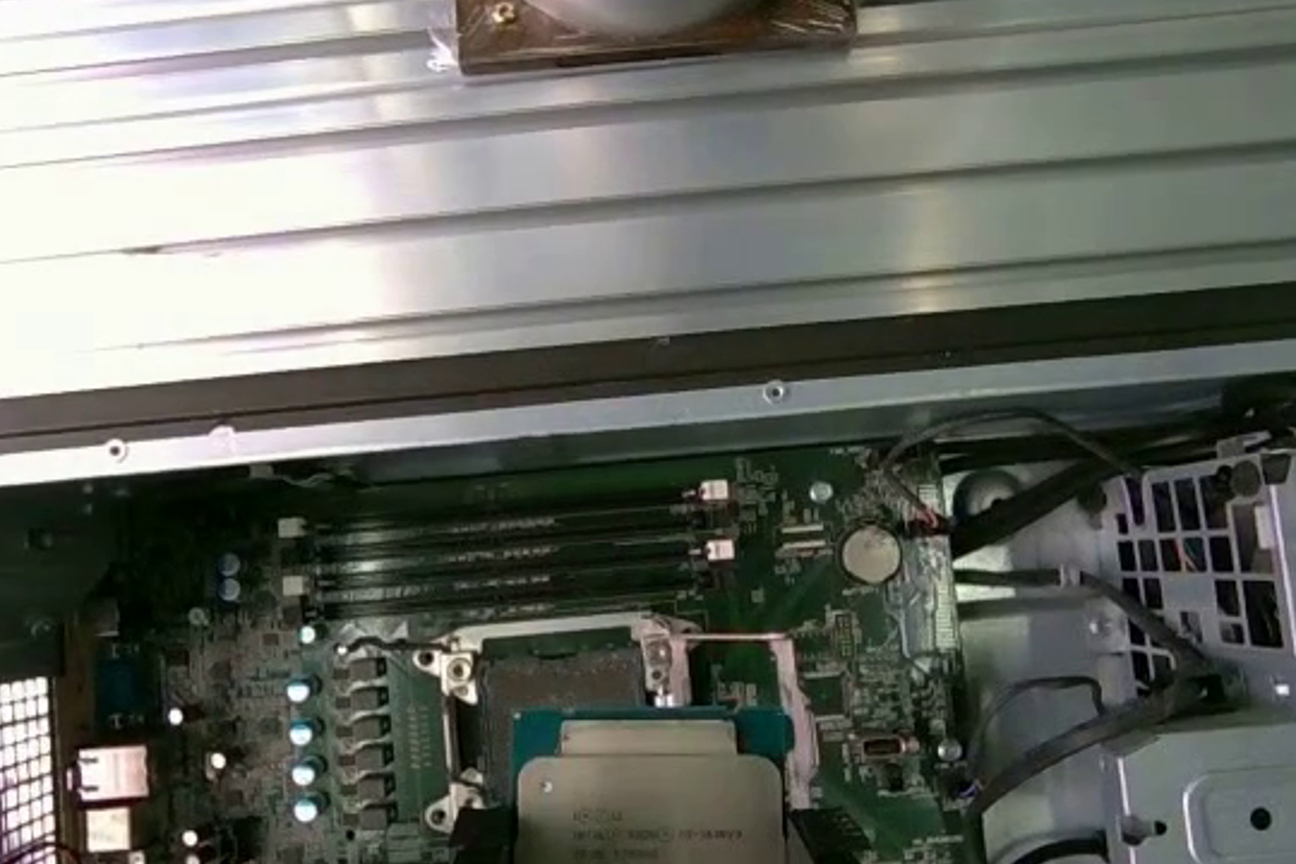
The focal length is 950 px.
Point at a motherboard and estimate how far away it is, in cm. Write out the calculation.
Position in the image: (330, 656)
Opposite edges: (97, 718), (962, 681)
Apparent size = √((962 − 97)² + (718 − 681)²) = 866 px
Real size ≈ 30.4 cm
Distance from the camera = focal length × real size ÷ apparent size = 950 × 30.4 ÷ 866 = 33.3 cm
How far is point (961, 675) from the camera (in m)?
0.335
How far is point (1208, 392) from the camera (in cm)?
29.7
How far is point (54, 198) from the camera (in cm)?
38.1
